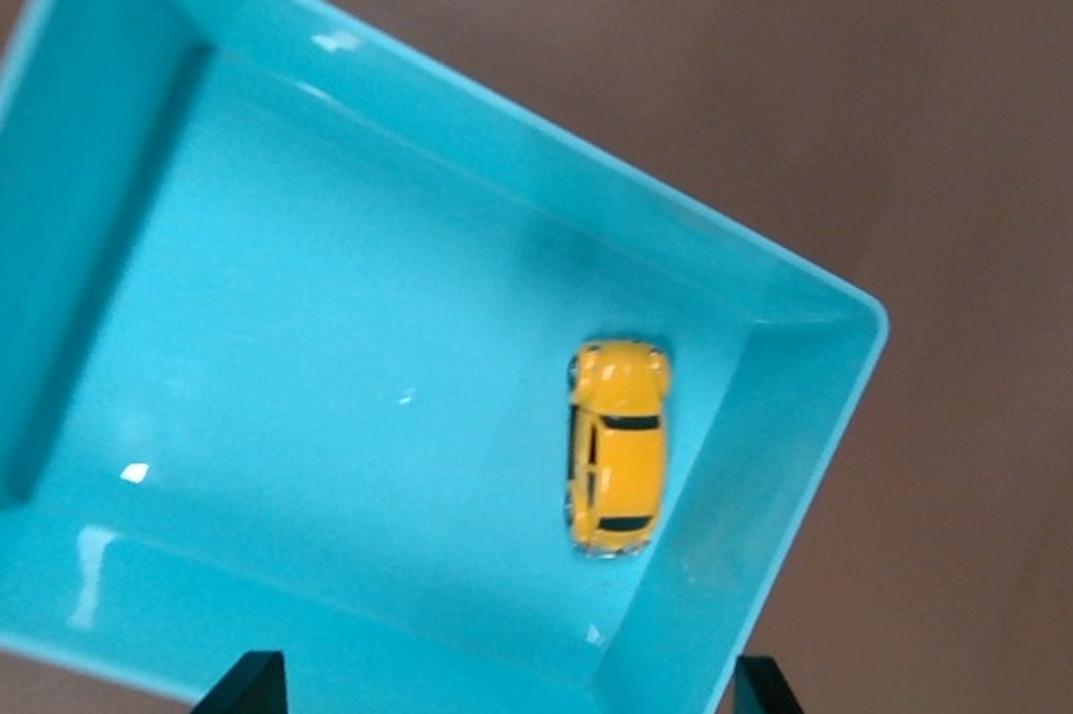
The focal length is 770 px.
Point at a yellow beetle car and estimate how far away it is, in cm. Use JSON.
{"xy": [618, 377], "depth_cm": 36.6}
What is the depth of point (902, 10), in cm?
40.1
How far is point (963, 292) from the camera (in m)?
0.429
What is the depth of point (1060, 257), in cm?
44.0
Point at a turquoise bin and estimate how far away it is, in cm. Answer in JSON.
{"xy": [273, 283], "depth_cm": 35.0}
